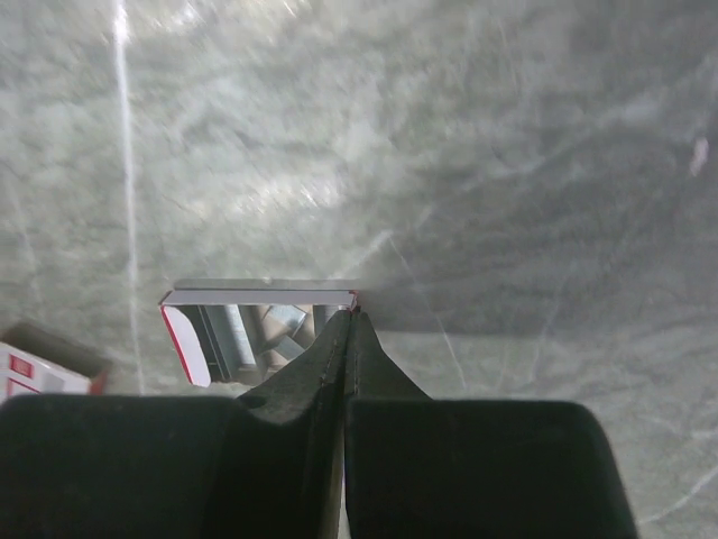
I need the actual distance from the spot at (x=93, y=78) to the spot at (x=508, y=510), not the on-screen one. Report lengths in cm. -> 14.7
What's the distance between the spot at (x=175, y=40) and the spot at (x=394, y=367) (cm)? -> 10.2
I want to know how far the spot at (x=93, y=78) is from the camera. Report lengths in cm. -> 12.4
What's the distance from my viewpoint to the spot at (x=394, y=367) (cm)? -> 9.5
